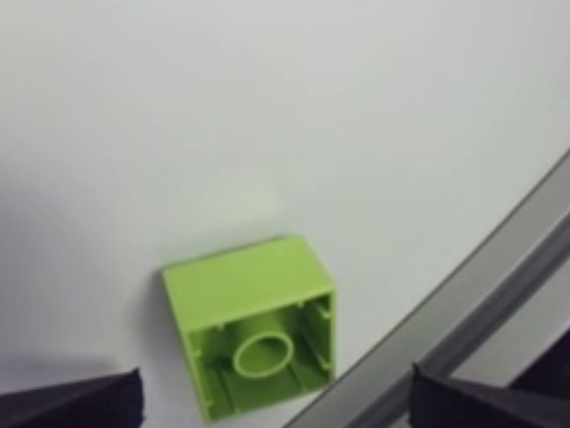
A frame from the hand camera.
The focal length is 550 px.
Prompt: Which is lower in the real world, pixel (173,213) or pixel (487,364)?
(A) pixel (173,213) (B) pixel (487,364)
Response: (A) pixel (173,213)

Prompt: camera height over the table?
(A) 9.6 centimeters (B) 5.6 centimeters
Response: (A) 9.6 centimeters

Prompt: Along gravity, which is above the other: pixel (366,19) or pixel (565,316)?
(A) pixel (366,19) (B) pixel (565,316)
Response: (B) pixel (565,316)

